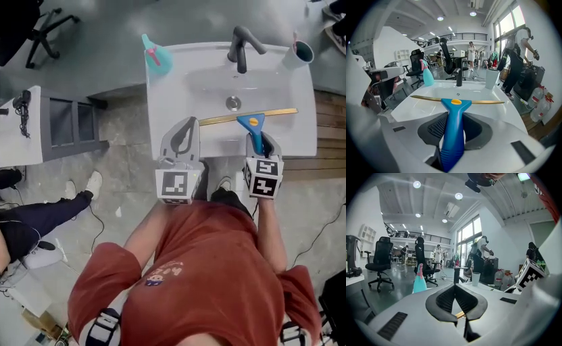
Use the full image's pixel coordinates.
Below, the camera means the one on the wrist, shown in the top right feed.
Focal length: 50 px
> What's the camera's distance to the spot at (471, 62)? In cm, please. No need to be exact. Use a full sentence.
Measured from the camera, the spot at (471, 62) is 276 centimeters away.
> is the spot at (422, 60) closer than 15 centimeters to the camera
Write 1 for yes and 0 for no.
0
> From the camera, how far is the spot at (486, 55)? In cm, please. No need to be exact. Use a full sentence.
From the viewpoint of this photo, the spot at (486, 55) is 478 centimeters away.
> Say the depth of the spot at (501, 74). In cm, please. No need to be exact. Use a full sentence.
The range from the camera to the spot at (501, 74) is 204 centimeters.
